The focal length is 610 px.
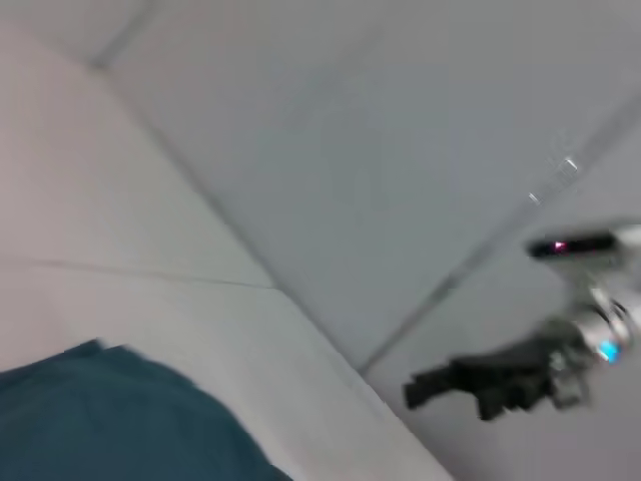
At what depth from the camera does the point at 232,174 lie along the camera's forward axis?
1040 millimetres

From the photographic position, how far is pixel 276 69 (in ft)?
3.33

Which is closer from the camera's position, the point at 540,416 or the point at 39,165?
the point at 39,165

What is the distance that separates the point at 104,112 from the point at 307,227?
39.1cm

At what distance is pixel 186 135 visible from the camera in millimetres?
1085

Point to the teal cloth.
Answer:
(111, 422)

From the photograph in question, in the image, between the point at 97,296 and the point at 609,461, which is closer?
the point at 97,296

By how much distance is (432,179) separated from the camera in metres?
0.89

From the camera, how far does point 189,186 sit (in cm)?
104.9

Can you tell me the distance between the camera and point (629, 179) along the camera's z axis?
782 millimetres

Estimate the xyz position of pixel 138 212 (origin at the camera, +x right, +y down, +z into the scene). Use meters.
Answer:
(-0.225, -0.040, 0.785)

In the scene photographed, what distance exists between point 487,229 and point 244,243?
0.39m

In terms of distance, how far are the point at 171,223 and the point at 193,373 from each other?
32.0 centimetres

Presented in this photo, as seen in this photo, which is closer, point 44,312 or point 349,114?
point 44,312

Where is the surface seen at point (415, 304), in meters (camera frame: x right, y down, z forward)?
(0.148, 0.088, 0.893)

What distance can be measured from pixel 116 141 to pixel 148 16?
320 millimetres

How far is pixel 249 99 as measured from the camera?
103.3 centimetres

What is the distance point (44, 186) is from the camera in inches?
25.56
